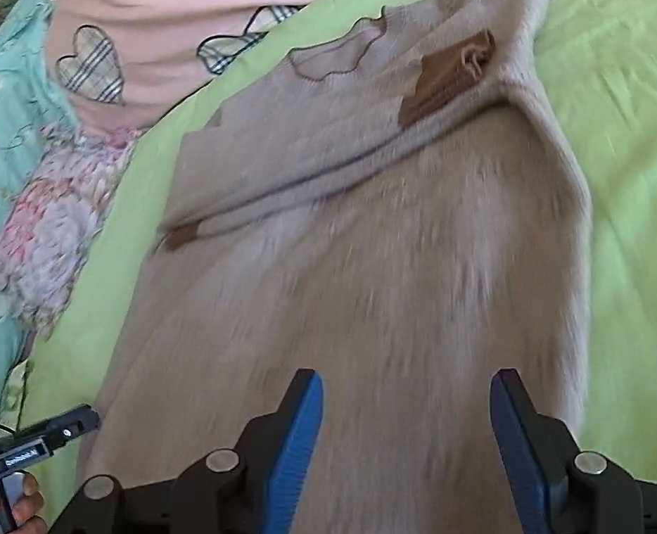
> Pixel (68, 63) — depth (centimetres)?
About 69.6 centimetres.
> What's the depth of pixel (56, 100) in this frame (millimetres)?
That's 766 millimetres.
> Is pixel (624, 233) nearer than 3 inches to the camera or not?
no
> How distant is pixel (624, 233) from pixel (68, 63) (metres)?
They're about 0.952 metres apart.
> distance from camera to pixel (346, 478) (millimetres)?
161 millimetres.
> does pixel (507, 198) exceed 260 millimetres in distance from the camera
no
